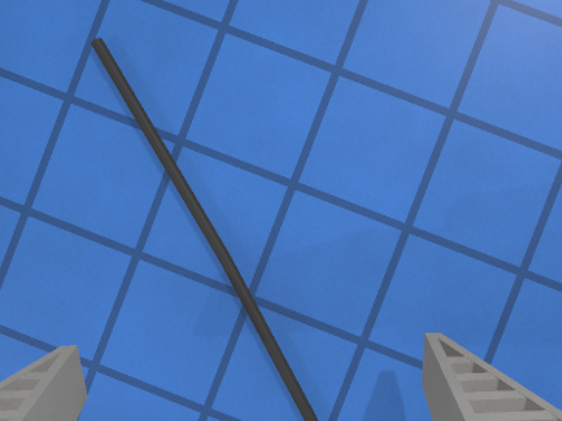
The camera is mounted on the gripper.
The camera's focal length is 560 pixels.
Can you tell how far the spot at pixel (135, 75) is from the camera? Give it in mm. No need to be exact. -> About 165 millimeters
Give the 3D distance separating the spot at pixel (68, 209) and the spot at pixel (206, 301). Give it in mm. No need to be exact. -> About 47 millimeters
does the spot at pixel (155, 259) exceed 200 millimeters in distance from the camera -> Nope
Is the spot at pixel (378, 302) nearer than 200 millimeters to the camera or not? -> Yep
